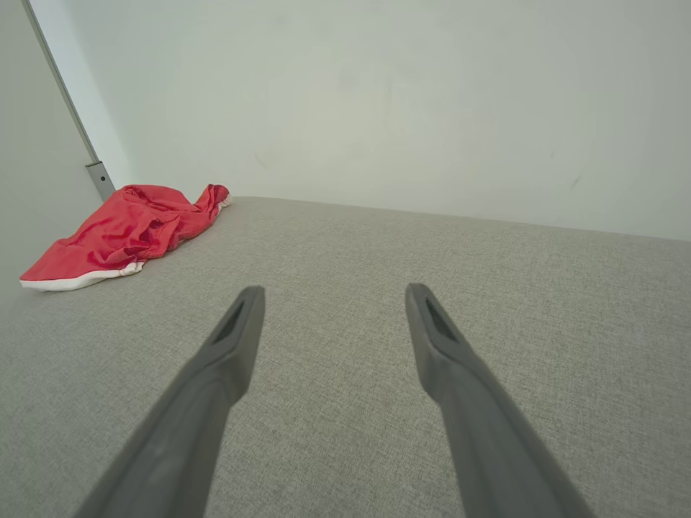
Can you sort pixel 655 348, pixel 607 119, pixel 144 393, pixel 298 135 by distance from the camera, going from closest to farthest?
pixel 655 348
pixel 144 393
pixel 607 119
pixel 298 135

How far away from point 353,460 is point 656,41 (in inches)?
20.18

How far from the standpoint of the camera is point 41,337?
31.3cm

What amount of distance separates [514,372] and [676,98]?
1.350 ft

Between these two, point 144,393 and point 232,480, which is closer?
point 232,480

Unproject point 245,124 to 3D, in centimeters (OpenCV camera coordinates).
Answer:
(-20.5, -27.4, 73.9)

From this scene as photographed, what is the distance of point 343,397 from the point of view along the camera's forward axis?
198 mm

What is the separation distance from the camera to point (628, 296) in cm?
23.3

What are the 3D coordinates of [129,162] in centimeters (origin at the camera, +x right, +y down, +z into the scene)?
(-62.7, -27.9, 103.3)

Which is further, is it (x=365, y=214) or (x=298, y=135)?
(x=298, y=135)

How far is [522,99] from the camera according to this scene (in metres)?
0.466

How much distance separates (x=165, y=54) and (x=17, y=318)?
2.136 feet

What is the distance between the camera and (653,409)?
0.161 meters

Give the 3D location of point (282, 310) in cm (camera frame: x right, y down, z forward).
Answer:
(-5.0, 4.0, 27.5)

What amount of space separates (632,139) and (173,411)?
0.546 metres

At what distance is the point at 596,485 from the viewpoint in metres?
0.138

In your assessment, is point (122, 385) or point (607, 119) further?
point (607, 119)

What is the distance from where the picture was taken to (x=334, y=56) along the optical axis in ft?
1.891

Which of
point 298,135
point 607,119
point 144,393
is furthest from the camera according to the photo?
point 298,135

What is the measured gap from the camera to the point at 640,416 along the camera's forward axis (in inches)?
6.28

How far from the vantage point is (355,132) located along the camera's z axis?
61.3 cm

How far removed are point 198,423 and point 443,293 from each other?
0.222 metres

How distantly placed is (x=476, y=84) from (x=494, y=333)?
0.397 metres
